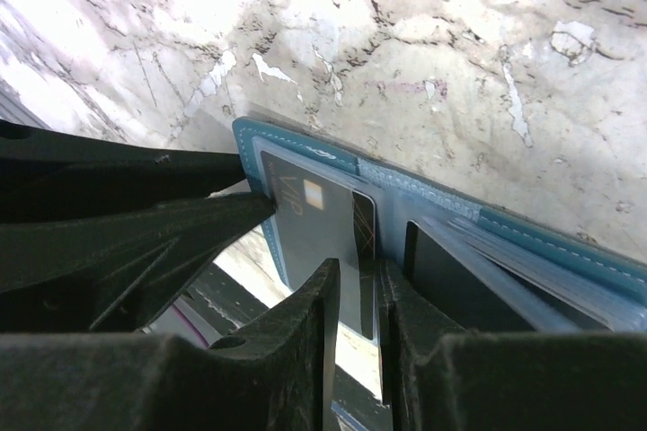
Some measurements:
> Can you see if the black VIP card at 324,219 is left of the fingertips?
Yes
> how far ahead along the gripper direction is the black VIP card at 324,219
Approximately 1.7 cm.
